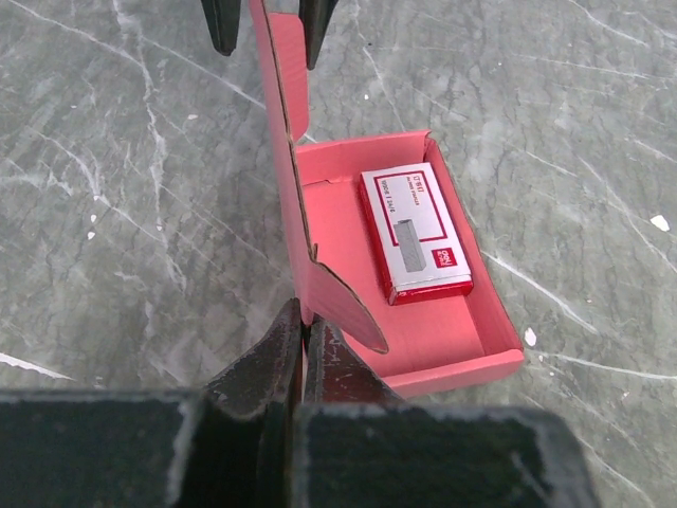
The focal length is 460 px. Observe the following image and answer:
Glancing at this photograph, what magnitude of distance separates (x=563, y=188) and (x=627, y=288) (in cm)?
6.4

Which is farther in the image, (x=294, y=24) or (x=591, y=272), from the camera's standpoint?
(x=591, y=272)

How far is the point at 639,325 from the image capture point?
22.2cm

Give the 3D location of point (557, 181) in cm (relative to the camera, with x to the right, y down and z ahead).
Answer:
(12.5, -4.1, 26.2)

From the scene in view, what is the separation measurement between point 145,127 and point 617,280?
0.906 feet

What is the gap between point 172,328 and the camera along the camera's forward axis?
0.214 meters

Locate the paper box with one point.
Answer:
[349, 242]

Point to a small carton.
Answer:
[417, 235]

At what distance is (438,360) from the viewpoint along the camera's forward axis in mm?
207

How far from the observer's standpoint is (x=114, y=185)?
9.91 inches

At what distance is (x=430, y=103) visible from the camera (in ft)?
0.944

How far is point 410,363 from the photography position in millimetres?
206

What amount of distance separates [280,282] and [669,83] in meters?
0.288

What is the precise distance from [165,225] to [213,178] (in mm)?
38

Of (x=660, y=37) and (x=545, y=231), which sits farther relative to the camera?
(x=660, y=37)

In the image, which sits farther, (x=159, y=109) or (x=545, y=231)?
(x=159, y=109)

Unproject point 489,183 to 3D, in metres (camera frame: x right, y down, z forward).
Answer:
(0.085, -0.040, 0.260)

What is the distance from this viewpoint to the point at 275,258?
0.233 m

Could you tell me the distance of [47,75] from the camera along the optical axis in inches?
11.46
